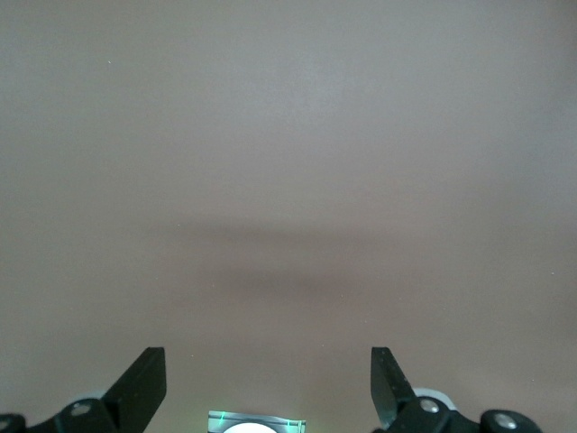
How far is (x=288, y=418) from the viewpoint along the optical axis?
696 mm

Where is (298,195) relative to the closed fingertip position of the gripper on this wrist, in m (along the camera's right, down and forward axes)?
(0.023, -0.105, 0.436)

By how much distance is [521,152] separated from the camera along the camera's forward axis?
1.904 ft

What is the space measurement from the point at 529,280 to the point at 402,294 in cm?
23.1

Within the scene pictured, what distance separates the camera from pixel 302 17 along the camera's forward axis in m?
0.54

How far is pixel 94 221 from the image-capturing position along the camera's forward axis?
61.3cm

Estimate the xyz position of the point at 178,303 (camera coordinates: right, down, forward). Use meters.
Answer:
(-0.208, 0.154, 0.646)

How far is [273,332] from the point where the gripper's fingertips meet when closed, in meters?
0.51

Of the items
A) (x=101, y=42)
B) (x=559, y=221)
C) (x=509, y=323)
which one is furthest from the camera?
(x=509, y=323)

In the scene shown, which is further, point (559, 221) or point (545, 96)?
point (559, 221)

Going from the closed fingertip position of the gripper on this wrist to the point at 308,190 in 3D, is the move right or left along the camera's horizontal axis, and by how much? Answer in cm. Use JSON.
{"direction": "right", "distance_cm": 4.0}

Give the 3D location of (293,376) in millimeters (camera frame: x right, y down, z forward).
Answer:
(4, 303, 676)

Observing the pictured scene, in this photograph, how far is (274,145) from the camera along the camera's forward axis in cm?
58.3

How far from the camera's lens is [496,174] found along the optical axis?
23.17 inches

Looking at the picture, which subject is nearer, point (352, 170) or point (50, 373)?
point (352, 170)

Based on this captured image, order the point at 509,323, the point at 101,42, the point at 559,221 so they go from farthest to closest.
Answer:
the point at 509,323, the point at 559,221, the point at 101,42

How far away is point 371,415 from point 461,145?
1.772ft

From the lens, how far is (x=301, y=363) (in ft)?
2.20

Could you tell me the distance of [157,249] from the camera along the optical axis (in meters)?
0.62

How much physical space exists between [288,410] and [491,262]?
0.48 metres

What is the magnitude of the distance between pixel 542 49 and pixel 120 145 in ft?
2.29

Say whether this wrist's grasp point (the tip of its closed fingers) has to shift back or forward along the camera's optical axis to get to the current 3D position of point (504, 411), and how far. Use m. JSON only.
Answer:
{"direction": "back", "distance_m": 0.065}

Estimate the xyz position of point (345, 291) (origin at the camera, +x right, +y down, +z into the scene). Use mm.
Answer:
(99, 130, 637)

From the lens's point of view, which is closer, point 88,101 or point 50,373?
point 88,101

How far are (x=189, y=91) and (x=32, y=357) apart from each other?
59.3 centimetres

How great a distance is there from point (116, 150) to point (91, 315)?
0.32 metres

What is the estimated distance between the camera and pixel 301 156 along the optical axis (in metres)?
0.59
